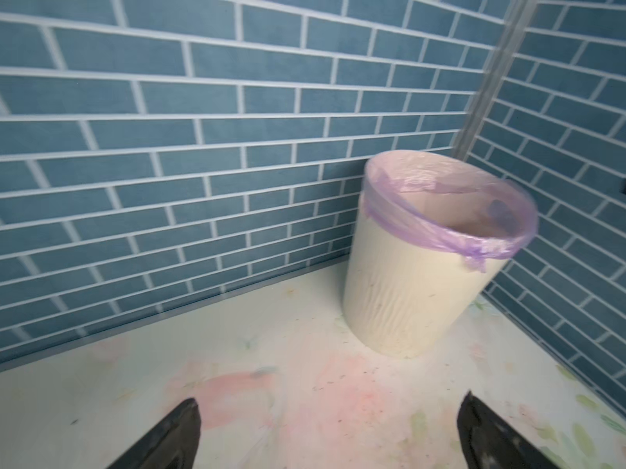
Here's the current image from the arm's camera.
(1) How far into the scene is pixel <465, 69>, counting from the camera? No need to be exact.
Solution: 0.59 metres
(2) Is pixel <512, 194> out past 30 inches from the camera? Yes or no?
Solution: no
